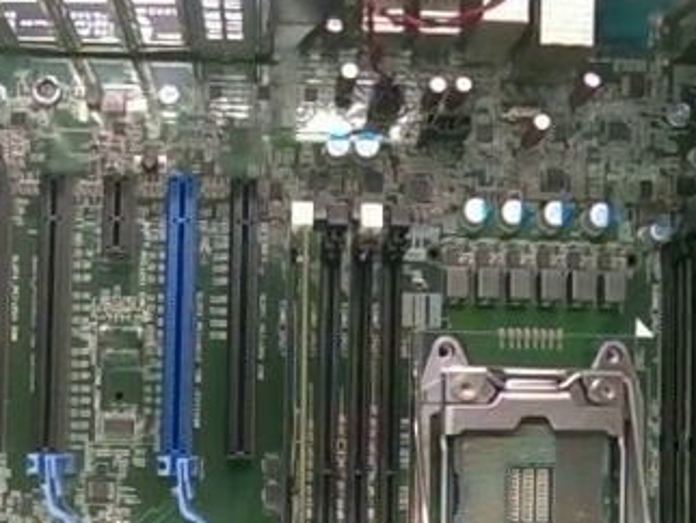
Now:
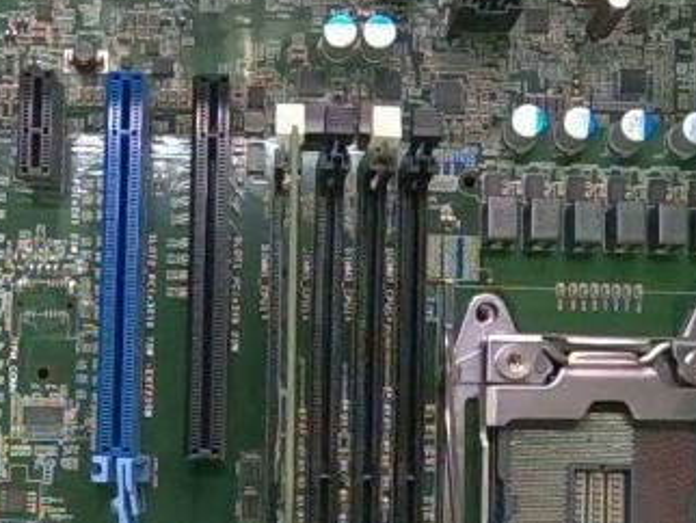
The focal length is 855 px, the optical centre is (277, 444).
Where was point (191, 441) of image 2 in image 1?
[229, 446]
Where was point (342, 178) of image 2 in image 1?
[339, 254]
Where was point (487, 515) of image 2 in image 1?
[446, 500]
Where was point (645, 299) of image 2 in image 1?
[564, 340]
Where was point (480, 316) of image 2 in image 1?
[442, 353]
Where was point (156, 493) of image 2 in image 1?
[203, 484]
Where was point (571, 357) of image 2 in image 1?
[508, 384]
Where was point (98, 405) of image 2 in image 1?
[161, 418]
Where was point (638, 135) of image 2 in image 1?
[557, 220]
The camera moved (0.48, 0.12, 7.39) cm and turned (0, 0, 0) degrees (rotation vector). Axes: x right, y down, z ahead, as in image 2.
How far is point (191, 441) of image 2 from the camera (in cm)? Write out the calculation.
In image 1: (229, 446)
Lens distortion: small
With the camera's turn undone = (229, 446) rotated by (0, 0, 0) degrees = (229, 446)
Parallax in x = 229 - 191 = 38 px
Pixels from centre = 229 - 277 = -48 px
Depth = (focal length × move right - pixels from centre × move ahead) / parallax = (855 × 0.48 - (-48) × 7.39) / 38 = (410.4 - (-354.72)) / 38 = 765.12 / 38 = 20.1 cm
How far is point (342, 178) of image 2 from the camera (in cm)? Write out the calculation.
In image 1: (339, 254)
Lens distortion: small
With the camera's turn undone = (339, 254) rotated by (0, 0, 0) degrees = (339, 254)
Parallax in y = 254 - 178 = 76 px
Pixels from centre = 254 - 444 = -190 px
Depth = (focal length × move down - pixels from centre × move ahead) / parallax = (855 × 0.12 - (-190) × 7.39) / 76 = (102.6 - (-1404.1)) / 76 = 1506.7 / 76 = 19.8 cm
